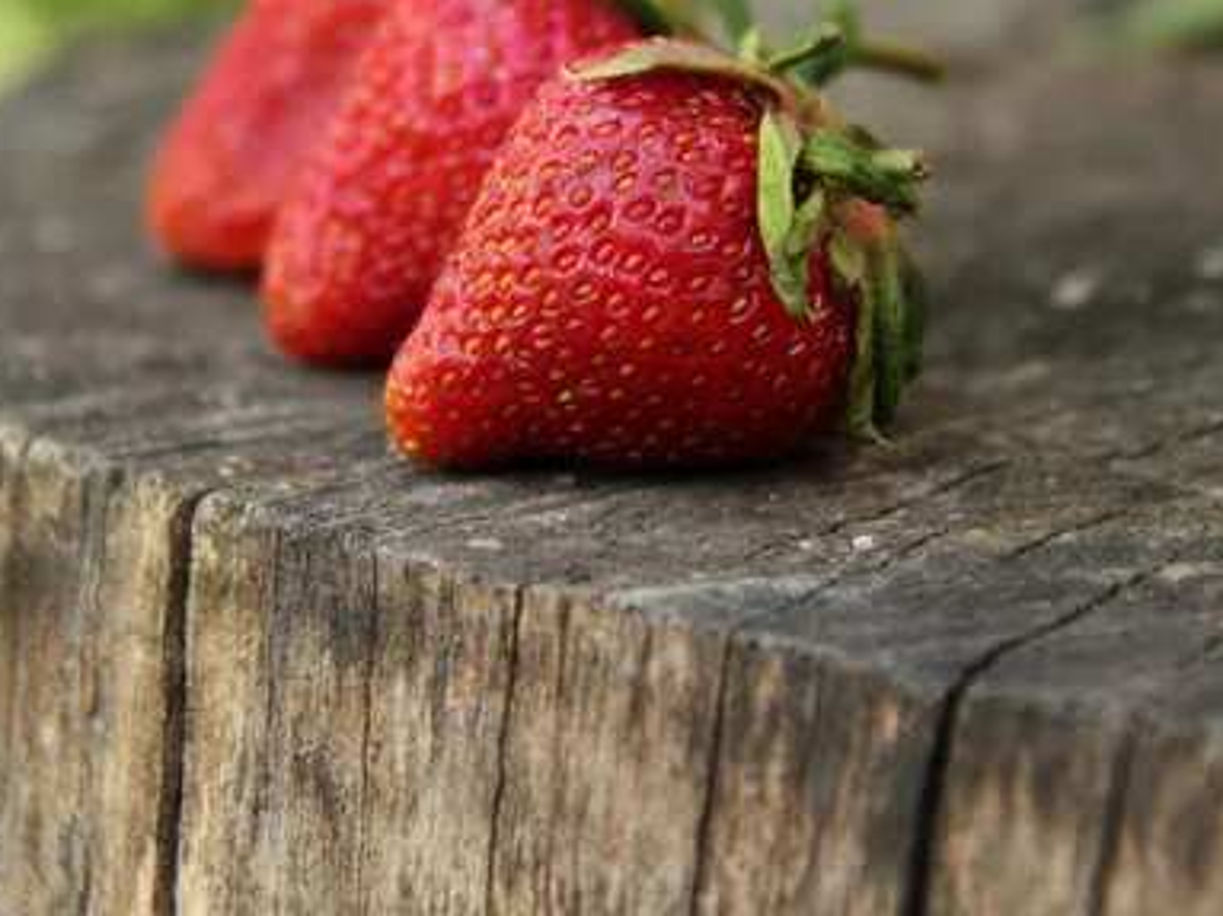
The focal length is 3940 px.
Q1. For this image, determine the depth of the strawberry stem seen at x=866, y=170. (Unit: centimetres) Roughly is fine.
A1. Roughly 26 centimetres

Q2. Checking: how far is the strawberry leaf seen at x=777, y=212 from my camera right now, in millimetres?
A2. Roughly 255 millimetres

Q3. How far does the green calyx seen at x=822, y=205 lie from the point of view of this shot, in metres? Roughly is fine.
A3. Roughly 0.26 metres

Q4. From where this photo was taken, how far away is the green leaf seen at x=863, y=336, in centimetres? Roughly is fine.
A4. Roughly 26 centimetres

